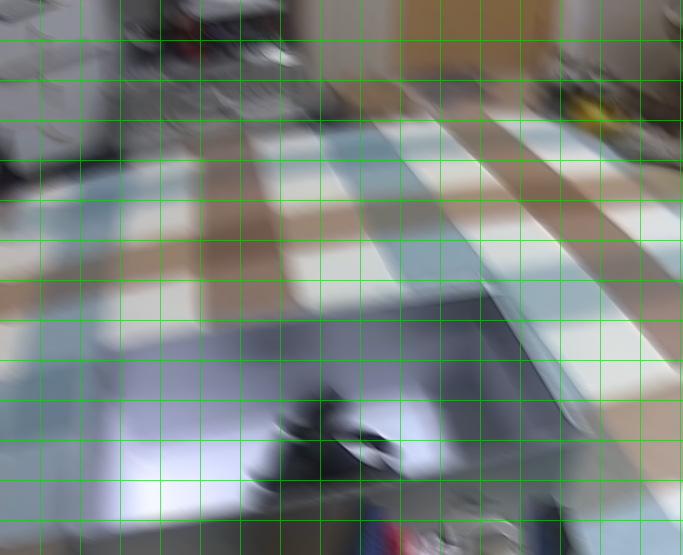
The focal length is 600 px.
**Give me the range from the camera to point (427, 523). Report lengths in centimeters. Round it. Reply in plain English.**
I'd say 20 centimeters.

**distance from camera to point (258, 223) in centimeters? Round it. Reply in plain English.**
About 45 centimeters from the camera.

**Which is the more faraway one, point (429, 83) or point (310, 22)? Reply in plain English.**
Point (429, 83) is farther.

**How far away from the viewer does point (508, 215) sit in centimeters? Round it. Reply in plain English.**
Close to 45 centimeters.

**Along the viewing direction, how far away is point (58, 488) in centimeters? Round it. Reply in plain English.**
26 centimeters, roughly.

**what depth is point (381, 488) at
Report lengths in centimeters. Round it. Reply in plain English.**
Approximately 18 centimeters.

